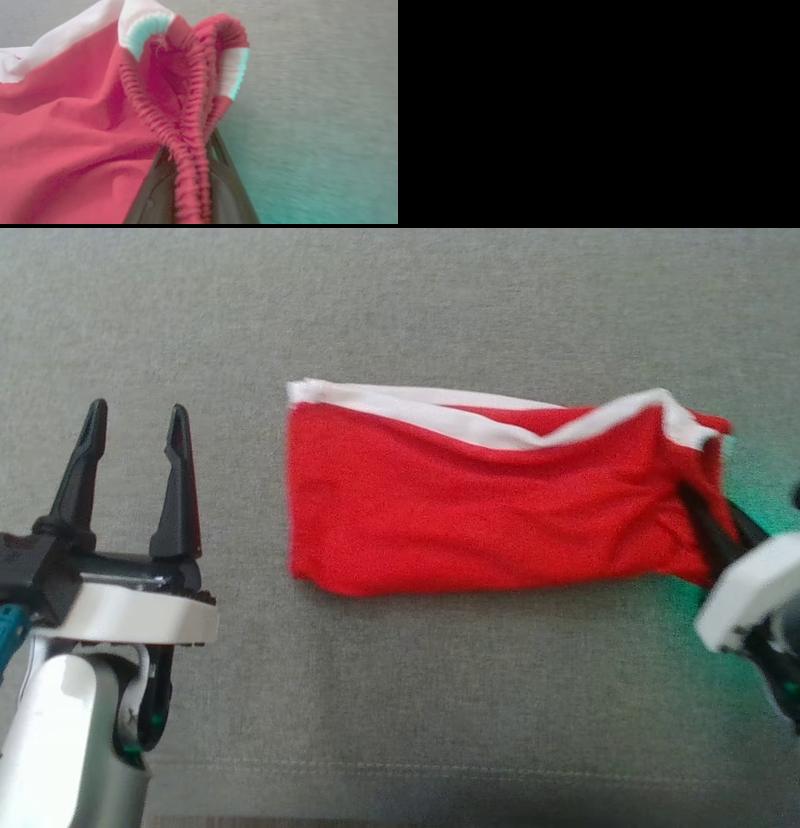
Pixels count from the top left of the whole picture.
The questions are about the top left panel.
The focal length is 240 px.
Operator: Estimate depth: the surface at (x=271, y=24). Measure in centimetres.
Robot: That's 15cm.
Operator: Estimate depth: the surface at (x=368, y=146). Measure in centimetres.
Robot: That's 11cm.
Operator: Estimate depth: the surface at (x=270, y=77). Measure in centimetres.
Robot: That's 13cm.
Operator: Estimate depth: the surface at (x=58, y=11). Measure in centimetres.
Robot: That's 24cm.
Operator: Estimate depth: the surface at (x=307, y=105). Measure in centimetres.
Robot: That's 12cm.
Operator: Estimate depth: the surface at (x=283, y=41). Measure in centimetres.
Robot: That's 14cm.
